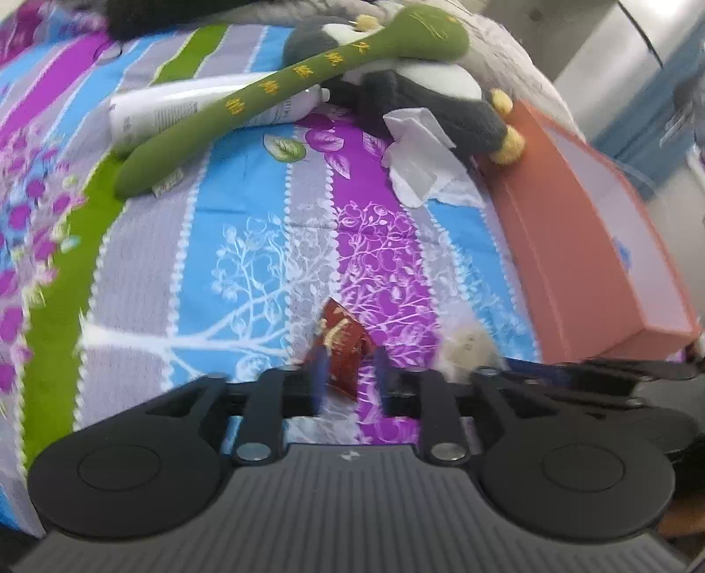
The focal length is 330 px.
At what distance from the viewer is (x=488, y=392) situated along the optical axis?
85mm

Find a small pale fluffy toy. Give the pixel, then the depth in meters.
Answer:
[467,348], 0.206 meters

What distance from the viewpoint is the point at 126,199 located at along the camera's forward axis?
0.223 meters

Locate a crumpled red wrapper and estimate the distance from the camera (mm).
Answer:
(341,348), 155 mm

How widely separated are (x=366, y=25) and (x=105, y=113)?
0.319 metres

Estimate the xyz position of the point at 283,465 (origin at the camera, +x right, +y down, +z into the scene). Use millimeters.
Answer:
(-13, 36, 55)

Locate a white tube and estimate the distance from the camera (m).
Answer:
(184, 110), 0.241 m

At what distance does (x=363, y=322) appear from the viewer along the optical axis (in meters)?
0.245

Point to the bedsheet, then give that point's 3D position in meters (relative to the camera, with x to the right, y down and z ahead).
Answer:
(246, 246), at (-0.079, -0.024, 0.239)

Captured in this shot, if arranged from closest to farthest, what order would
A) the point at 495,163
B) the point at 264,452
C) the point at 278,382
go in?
the point at 264,452 → the point at 278,382 → the point at 495,163

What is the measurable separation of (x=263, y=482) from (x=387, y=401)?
0.180 feet

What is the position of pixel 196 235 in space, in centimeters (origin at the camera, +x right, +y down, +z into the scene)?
(-11.6, -3.3, 22.8)

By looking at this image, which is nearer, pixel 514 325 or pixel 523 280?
pixel 514 325

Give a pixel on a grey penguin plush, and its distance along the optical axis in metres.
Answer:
[436,101], 0.324 metres

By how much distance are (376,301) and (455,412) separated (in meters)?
0.183

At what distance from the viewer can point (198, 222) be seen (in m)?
0.234

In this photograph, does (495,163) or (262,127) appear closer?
(262,127)

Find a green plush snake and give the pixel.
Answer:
(281,83)

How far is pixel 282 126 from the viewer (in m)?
0.321

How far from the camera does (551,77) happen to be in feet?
4.735

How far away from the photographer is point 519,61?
87.9 cm

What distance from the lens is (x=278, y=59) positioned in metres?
0.387

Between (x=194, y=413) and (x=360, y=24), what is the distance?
43.0cm
